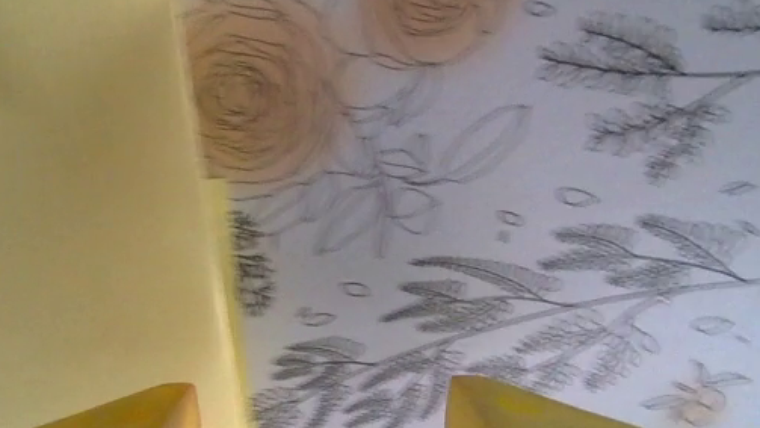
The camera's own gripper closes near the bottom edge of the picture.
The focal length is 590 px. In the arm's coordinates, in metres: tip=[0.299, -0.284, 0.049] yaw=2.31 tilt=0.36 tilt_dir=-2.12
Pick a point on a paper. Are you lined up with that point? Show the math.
Paper: pixel (543, 207)
Where the gripper would land: (337, 337)
Error right in the picture ≈ 0.040 m
Error up in the picture ≈ 0.028 m
Picture right, in the arm's axes = (cos(yaw), sin(yaw)) = (cos(2.31), sin(2.31)) = (-0.674, 0.739)
Picture up, in the arm's axes = (-sin(yaw), cos(yaw)) = (-0.739, -0.674)
Move = error right × picture right + error up × picture up = 0.040 × (-0.674, 0.739) + 0.028 × (-0.739, -0.674) = (-0.048, 0.011) m
Target = tip + move = (0.299, -0.284) + (-0.048, 0.011) = (0.251, -0.273) m
Distance to move = √((-0.048)² + 0.011²) = 0.049 m
Lined up (within 0.02 m)? 0.049 ≥ 0.02, so no
